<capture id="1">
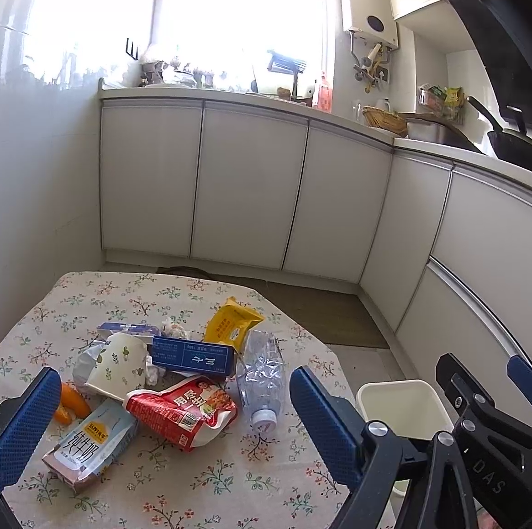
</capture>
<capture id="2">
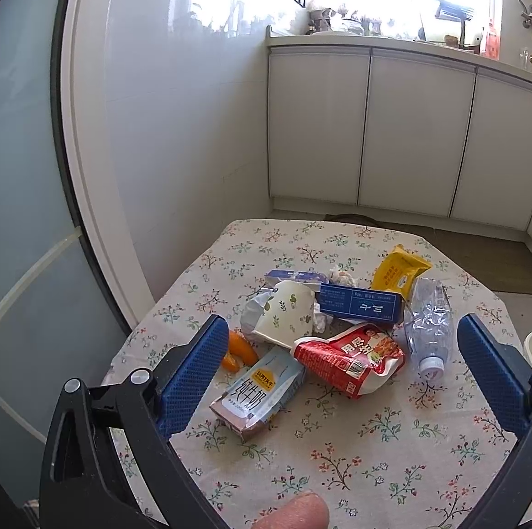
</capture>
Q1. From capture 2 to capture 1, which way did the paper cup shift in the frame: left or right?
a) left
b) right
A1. a

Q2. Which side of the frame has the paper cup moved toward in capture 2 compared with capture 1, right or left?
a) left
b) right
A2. b

